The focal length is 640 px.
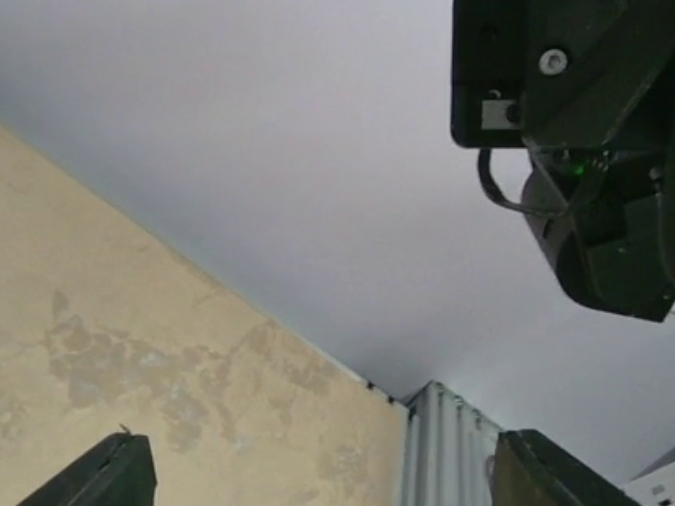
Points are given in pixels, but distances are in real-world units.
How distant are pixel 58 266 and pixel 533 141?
1.577ft

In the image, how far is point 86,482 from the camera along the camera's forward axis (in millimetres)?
74

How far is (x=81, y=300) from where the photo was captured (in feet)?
1.770

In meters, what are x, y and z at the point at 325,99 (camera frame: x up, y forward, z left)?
(0.160, 0.661, 0.013)

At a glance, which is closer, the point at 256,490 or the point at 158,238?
the point at 256,490

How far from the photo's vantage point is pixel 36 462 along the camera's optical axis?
41.1 cm

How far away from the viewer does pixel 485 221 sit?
0.697 meters

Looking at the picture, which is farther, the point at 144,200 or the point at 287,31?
the point at 144,200

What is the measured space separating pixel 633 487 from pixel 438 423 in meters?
0.308

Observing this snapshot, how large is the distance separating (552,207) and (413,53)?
378 mm

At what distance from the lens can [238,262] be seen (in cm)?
75.2

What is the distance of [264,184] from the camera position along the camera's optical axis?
709 mm

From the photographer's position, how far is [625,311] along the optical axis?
11.52 inches

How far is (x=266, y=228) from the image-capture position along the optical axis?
2.398ft

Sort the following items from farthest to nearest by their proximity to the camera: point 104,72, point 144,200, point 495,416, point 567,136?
point 495,416 > point 144,200 > point 104,72 > point 567,136

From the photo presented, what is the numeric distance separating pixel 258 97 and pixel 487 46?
19.80 inches

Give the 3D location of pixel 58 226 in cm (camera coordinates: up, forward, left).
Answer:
(2.5, 58.9, 26.2)

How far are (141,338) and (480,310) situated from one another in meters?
0.387

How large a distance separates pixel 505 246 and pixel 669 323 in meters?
0.206

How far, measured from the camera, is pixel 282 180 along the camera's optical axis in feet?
2.312

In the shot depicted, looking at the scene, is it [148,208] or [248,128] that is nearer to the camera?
[248,128]

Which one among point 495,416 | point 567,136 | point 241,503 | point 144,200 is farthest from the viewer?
point 495,416

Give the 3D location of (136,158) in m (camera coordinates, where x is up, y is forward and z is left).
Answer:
(0.108, 0.714, 0.227)
